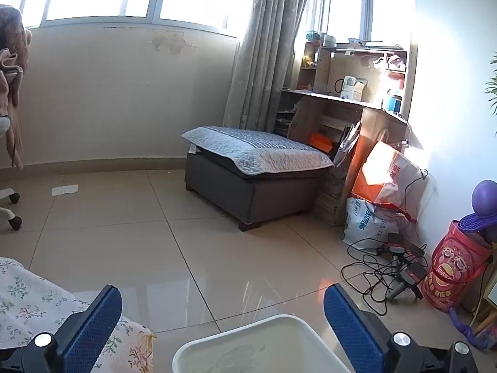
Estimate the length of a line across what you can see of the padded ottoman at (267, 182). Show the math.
Physical span ≈ 75.7 cm
Endpoints: (185, 173), (319, 189)
Apparent span = sqrt((319 - 185)^2 + (189 - 173)^2) = 135 px
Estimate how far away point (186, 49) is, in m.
1.407
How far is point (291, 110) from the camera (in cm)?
159.6
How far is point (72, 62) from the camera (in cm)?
113.9
